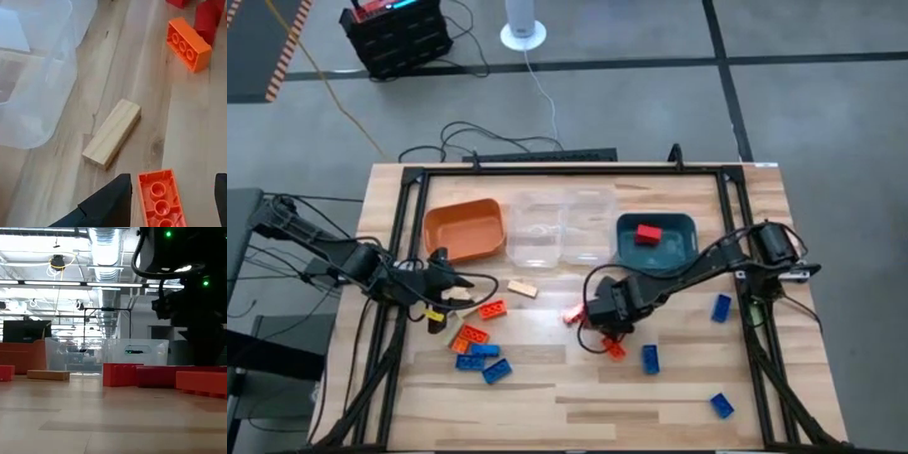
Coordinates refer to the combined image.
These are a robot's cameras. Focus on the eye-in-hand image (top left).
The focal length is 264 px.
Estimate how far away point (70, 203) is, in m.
0.237
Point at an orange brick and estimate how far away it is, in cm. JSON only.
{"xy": [162, 211], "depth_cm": 22.3}
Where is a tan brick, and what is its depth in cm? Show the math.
Pixel: (112, 132)
Opposite edges: (102, 124), (125, 140)
Apparent span = √((125 − 102)² + (140 − 124)²) = 28 px
Physical span ≈ 2.8 cm
Depth = focal length × physical span / apparent span = 264 × 2.8 / 28 = 26.4 cm
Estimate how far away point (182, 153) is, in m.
0.268
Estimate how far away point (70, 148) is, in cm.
26.3
